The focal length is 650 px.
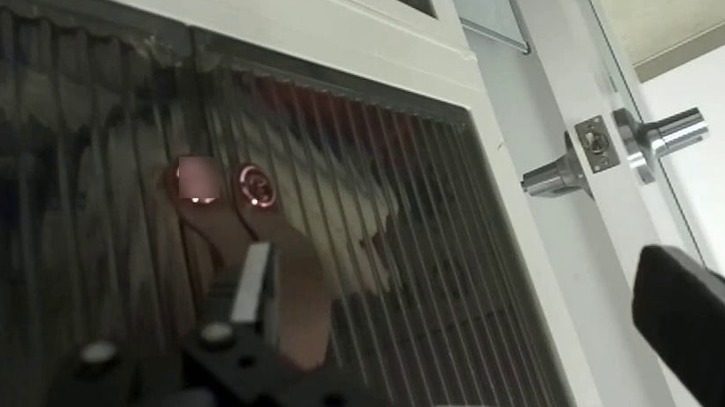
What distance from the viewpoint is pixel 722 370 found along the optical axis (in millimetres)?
133

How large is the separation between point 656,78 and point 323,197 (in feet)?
11.955

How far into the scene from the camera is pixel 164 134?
208 millimetres

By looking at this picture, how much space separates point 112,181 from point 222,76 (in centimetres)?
6.9

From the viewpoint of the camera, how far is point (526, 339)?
34.6cm

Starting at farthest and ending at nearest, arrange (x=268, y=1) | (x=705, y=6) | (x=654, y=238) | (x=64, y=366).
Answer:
(x=705, y=6) → (x=654, y=238) → (x=268, y=1) → (x=64, y=366)

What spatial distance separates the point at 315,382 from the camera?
0.312 ft

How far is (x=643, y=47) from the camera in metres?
3.165

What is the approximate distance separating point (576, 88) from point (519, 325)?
0.439 m

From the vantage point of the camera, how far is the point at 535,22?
2.434 feet

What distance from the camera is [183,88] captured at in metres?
0.220

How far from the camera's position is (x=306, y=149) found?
0.263 meters

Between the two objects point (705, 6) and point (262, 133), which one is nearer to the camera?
point (262, 133)

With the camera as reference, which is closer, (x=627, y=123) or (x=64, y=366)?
(x=64, y=366)

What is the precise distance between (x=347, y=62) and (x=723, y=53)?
350.7cm

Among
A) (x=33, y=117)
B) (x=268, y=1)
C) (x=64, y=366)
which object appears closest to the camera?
(x=64, y=366)

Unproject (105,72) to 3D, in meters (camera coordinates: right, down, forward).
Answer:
(-0.080, -0.041, 0.198)

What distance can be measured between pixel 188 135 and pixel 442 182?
0.160 metres

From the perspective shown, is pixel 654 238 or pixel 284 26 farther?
pixel 654 238

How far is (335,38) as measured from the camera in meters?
0.303

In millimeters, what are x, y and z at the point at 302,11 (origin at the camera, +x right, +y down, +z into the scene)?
(-27, -85, 287)

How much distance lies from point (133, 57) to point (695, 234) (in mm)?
1307

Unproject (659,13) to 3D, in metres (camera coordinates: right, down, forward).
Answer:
(1.262, -0.811, 2.825)
